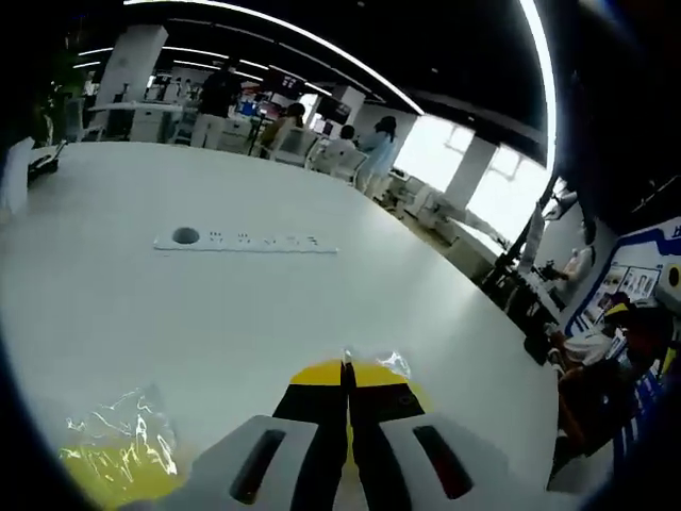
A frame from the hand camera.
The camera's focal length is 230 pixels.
Measure how far the spot at (297, 103) and the spot at (295, 132) are from each other.
A: 0.41 m B: 0.19 m C: 1.80 m D: 0.86 m
A: 0.41 m

Which of the spot at (297, 103) and the spot at (527, 194) is at the greater distance from the camera?
A: the spot at (527, 194) B: the spot at (297, 103)
A: the spot at (527, 194)

How far does the camera sit from the spot at (199, 284)?
A: 0.10 m B: 0.20 m C: 0.14 m
B: 0.20 m

Less than 8 m from the camera: is that where the spot at (442, 218) is?
A: Yes B: No
A: Yes

